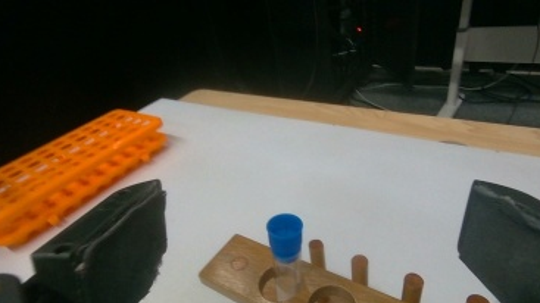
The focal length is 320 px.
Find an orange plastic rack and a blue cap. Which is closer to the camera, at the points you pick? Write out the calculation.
Orange plastic rack: pixel (36, 189), depth: about 36.4 cm
Blue cap: pixel (284, 224), depth: about 14.4 cm
Compare the depths: 14.4 < 36.4
Closer: blue cap
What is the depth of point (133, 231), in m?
0.071
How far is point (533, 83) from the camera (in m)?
1.639
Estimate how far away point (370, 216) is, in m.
0.304
